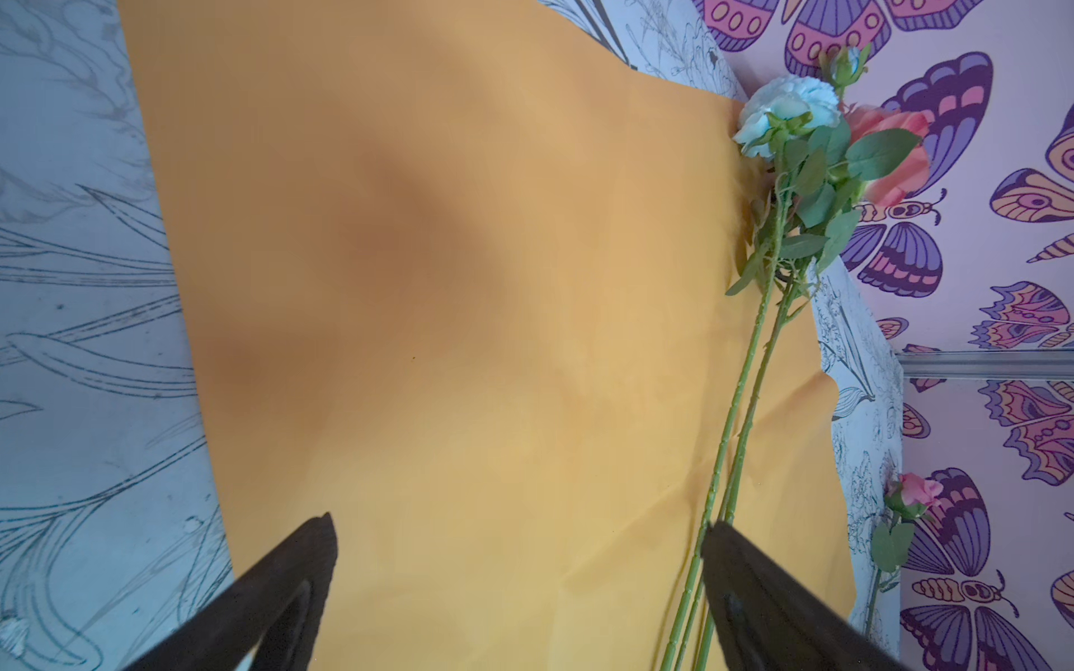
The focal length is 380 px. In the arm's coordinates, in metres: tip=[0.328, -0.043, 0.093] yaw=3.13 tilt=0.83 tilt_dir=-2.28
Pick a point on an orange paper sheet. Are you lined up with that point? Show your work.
Orange paper sheet: pixel (453, 206)
Spot straight below the gripper: (399, 478)
Offset right in the picture ≈ 0.021 m
Offset up in the picture ≈ 0.119 m
Picture right, in the arm's axes = (cos(yaw), sin(yaw)) = (cos(3.13), sin(3.13)) = (-1.000, 0.012)
Picture up, in the arm's axes = (-sin(yaw), cos(yaw)) = (-0.012, -1.000)
Move = offset right × picture right + offset up × picture up = 0.021 × (-1.000, 0.012) + 0.119 × (-0.012, -1.000) = (-0.022, -0.119) m
Target = tip + move = (0.328, -0.043) + (-0.022, -0.119) = (0.306, -0.162) m
Distance to move = √((-0.022)² + (-0.119)²) = 0.121 m
Lined up (within 0.02 m)? 0.121 ≥ 0.02, so no
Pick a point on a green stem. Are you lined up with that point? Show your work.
Green stem: pixel (785, 201)
Spot straight below the gripper: (399, 478)
Offset right in the picture ≈ 0.327 m
Offset up in the picture ≈ 0.189 m
Picture right, in the arm's axes = (cos(yaw), sin(yaw)) = (cos(3.13), sin(3.13)) = (-1.000, 0.012)
Picture up, in the arm's axes = (-sin(yaw), cos(yaw)) = (-0.012, -1.000)
Move = offset right × picture right + offset up × picture up = 0.327 × (-1.000, 0.012) + 0.189 × (-0.012, -1.000) = (-0.329, -0.185) m
Target = tip + move = (0.328, -0.043) + (-0.329, -0.185) = (-0.001, -0.228) m
Distance to move = √((-0.329)² + (-0.185)²) = 0.377 m
Lined up (within 0.02 m)? 0.377 ≥ 0.02, so no
